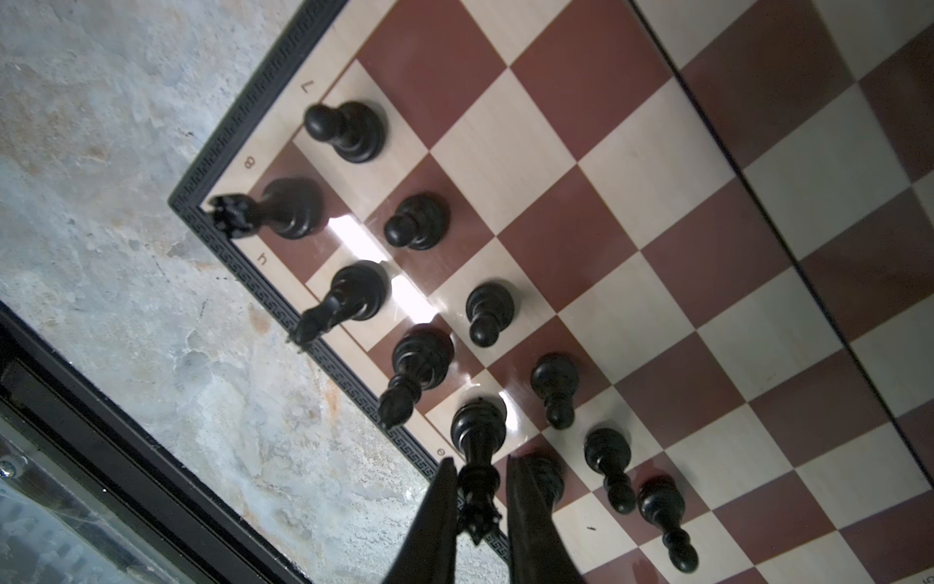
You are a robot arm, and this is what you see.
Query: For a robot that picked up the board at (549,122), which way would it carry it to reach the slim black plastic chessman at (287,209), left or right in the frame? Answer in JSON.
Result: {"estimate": "left"}
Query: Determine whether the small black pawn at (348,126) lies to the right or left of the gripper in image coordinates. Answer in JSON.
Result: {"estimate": "left"}
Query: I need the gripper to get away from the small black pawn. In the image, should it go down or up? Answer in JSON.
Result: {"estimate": "down"}
